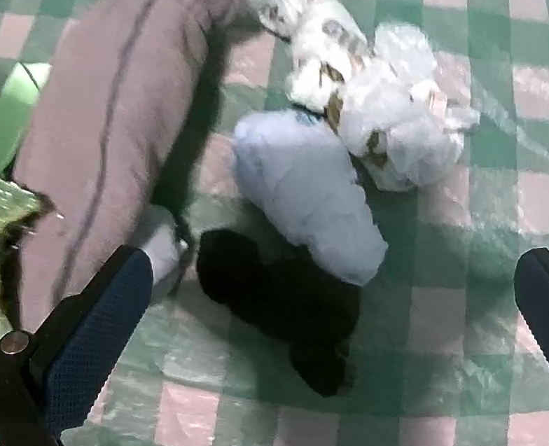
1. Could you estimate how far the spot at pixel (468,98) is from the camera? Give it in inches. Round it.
9
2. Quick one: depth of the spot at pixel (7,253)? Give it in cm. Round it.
16
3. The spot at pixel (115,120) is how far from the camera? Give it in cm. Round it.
17
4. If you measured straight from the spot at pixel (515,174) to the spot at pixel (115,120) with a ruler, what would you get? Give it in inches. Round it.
8
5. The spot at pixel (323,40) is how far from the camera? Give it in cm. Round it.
20
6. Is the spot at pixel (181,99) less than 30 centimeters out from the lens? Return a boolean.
True
